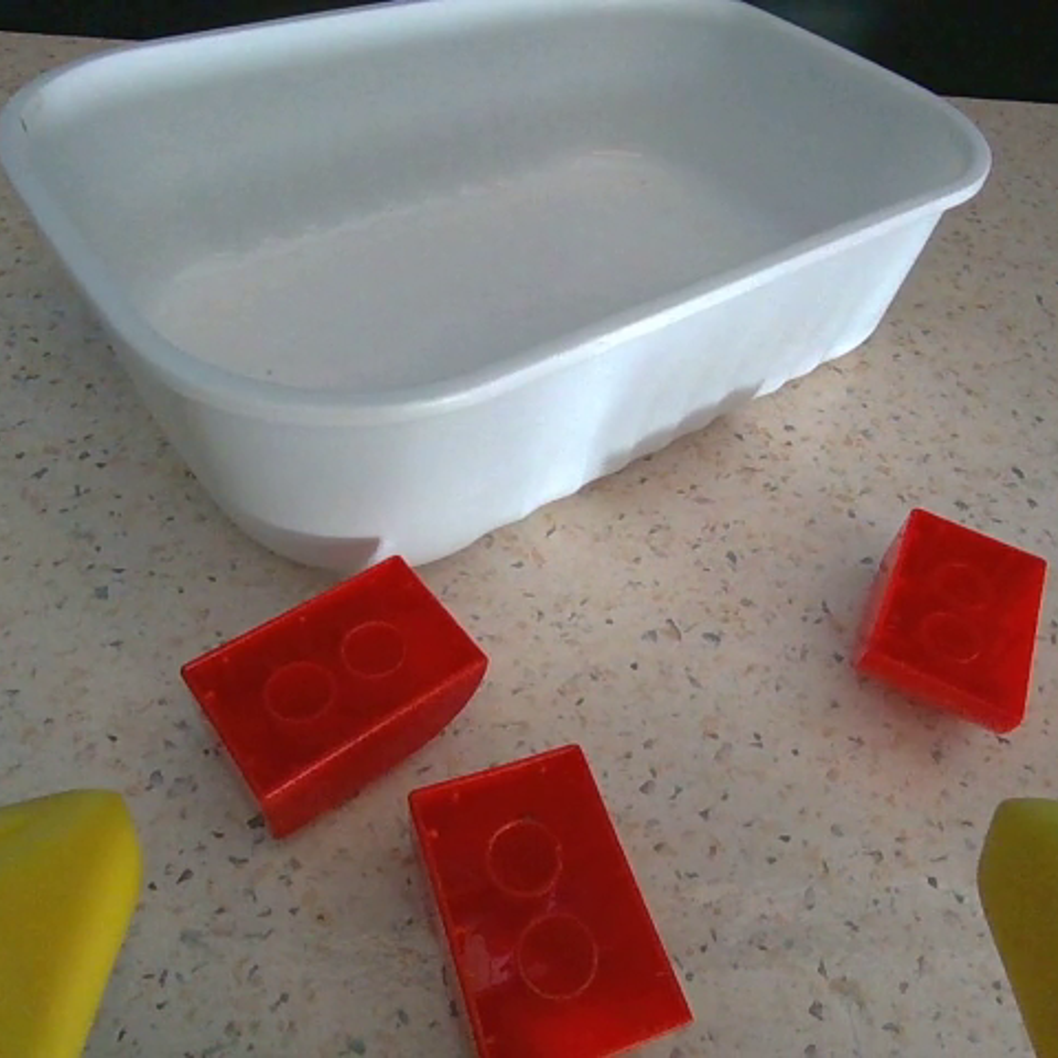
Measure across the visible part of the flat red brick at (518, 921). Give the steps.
True size: about 3.2 cm
Opposite edges: (448, 951), (633, 873)
Size in the image = sqrt((633 - 448)^2 + (951 - 873)^2) = 201 px
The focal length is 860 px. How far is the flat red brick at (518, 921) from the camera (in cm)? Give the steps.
Depth = focal length * true size / size in the image = 860 * 3.2 / 201 = 13.7 cm
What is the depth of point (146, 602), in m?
0.19
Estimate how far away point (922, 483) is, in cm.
24.1
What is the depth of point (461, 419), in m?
0.16
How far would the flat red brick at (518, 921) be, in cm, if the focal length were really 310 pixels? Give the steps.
Depth = focal length * true size / size in the image = 310 * 3.2 / 201 = 4.9 cm
